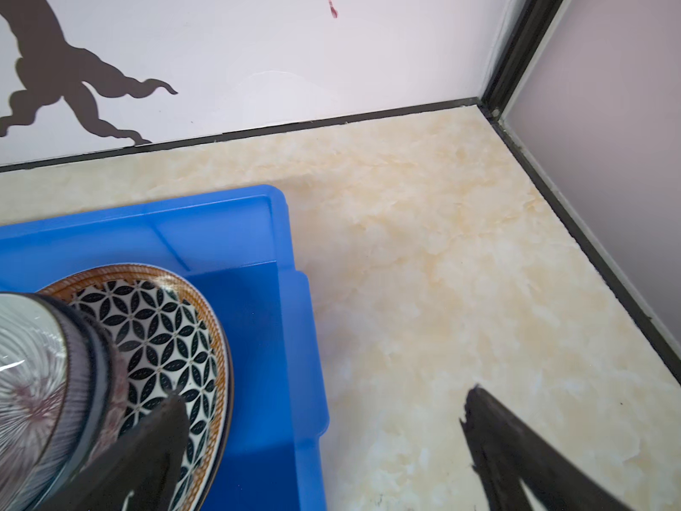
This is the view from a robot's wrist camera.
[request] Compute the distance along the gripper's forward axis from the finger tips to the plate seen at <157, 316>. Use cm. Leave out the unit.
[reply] 12.8
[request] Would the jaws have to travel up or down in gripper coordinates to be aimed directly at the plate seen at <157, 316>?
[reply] down
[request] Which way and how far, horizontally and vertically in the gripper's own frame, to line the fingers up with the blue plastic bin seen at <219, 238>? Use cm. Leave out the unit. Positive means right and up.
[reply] [-9.2, -2.5]
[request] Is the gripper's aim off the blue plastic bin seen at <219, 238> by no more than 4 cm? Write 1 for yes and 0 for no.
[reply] 0
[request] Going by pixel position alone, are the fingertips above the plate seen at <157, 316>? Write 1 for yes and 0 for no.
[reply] 0
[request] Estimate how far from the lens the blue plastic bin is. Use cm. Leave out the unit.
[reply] 25.8
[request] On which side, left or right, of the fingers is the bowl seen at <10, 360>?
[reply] left
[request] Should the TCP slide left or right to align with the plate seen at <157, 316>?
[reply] left
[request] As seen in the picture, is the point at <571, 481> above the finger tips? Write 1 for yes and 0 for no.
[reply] 0
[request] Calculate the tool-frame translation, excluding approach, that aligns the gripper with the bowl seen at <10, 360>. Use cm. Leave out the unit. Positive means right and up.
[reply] [-19.1, -5.2]
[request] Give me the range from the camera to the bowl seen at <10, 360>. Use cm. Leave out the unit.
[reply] 17.5
